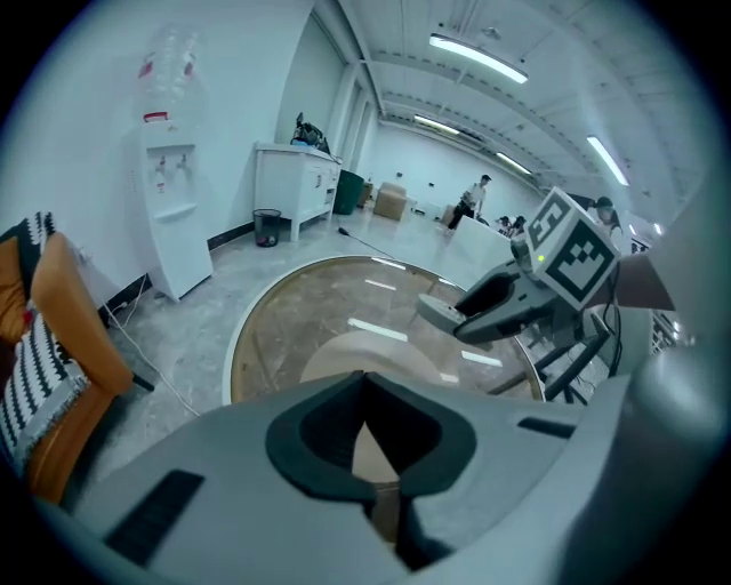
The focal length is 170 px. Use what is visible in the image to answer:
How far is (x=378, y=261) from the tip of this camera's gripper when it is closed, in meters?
0.423

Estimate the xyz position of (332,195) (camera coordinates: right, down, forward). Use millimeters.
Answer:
(-385, -1170, 2022)

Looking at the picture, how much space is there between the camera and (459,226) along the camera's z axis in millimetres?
3267

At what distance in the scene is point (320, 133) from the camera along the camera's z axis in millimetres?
1247

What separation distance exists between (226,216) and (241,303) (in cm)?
84.5

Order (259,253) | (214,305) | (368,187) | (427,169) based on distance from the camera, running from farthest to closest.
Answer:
1. (427,169)
2. (368,187)
3. (259,253)
4. (214,305)

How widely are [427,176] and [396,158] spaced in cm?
115.0

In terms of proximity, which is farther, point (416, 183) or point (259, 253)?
point (416, 183)

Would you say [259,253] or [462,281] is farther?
[462,281]

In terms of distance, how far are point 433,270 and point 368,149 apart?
14.604 ft

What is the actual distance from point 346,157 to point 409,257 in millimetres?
3015

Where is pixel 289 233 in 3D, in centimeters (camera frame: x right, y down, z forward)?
(-73.3, -54.2, 160.0)

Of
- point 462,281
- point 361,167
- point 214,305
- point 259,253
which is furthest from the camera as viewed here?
point 361,167

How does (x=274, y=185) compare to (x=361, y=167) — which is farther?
(x=361, y=167)

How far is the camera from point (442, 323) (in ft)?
0.684

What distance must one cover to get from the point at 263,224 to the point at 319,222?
955 mm

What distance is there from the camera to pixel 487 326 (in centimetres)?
16.1

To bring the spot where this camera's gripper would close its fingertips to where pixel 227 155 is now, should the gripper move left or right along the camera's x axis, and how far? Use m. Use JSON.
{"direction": "left", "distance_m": 0.963}

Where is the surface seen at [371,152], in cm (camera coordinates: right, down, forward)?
(26.3, -427.0, 462.0)

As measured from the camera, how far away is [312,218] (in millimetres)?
2132

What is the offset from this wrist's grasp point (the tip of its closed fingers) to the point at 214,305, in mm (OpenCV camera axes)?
(-765, 35, 607)

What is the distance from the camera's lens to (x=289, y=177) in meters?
1.172

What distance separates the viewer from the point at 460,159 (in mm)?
4292

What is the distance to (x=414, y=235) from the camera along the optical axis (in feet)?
8.849

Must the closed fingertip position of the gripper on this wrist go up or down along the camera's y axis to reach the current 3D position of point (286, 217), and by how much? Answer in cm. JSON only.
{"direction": "up", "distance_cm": 66.2}

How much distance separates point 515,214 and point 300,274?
7.339 m

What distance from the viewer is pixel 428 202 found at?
207.63 inches
